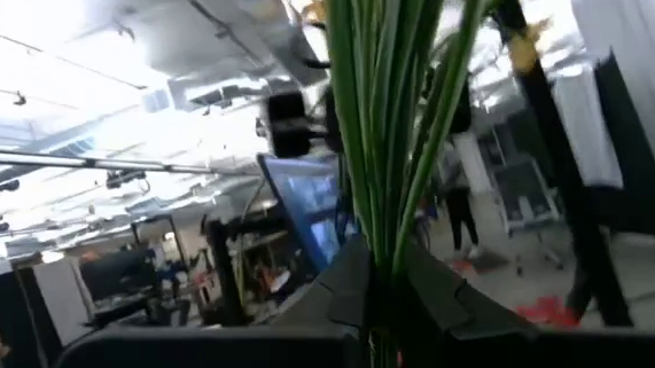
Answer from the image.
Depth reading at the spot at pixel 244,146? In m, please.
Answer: 4.84
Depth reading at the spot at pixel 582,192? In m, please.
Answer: 0.58
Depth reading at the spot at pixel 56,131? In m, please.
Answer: 4.00
